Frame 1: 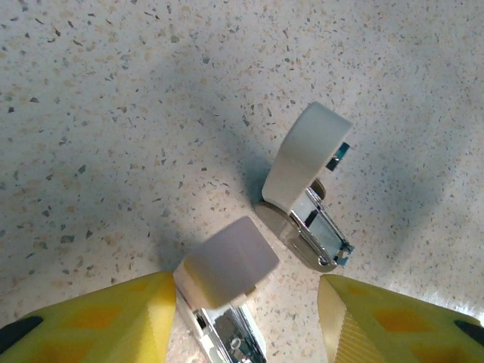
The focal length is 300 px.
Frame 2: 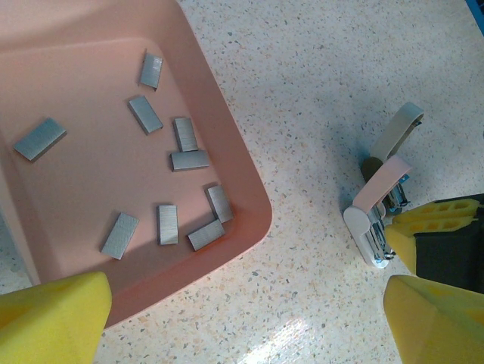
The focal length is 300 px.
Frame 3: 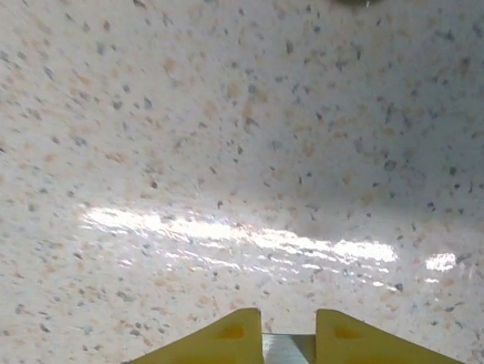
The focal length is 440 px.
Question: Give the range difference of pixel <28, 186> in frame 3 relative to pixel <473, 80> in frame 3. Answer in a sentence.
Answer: Pixel <28, 186> in frame 3 is more remote from the camera than pixel <473, 80> in frame 3 by 4.1 centimeters.

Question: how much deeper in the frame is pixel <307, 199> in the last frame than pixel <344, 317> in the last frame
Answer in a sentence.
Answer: The offset in depth of pixel <307, 199> in the last frame relative to pixel <344, 317> in the last frame is 4.7 centimeters.

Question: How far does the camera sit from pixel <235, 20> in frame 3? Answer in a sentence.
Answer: In camera coordinates, pixel <235, 20> in frame 3 has a depth of 12.1 centimeters.

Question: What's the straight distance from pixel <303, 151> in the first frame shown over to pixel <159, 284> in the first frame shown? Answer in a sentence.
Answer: The vector from pixel <303, 151> in the first frame shown to pixel <159, 284> in the first frame shown has a length of 5.8 centimeters.

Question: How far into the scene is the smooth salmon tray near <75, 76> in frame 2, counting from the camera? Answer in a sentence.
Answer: The camera depth at the smooth salmon tray near <75, 76> in frame 2 is 19.5 centimeters.

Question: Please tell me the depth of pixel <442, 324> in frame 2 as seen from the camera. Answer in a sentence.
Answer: In camera coordinates, pixel <442, 324> in frame 2 has a depth of 6.7 centimeters.

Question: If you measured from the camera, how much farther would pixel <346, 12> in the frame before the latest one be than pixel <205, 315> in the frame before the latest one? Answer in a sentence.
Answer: The offset in depth of pixel <346, 12> in the frame before the latest one relative to pixel <205, 315> in the frame before the latest one is 15.0 centimeters.

